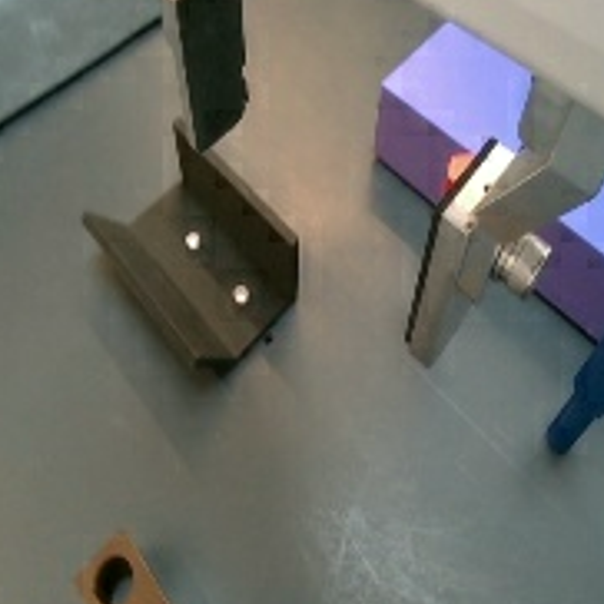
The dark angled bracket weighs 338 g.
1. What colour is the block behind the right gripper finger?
Purple
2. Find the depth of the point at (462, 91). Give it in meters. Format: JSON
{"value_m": 0.377}
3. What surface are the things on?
A scuffed grey surface
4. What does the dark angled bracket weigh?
The dark angled bracket weighs 338 g.
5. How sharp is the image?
The image is somewhat soft and low in resolution.
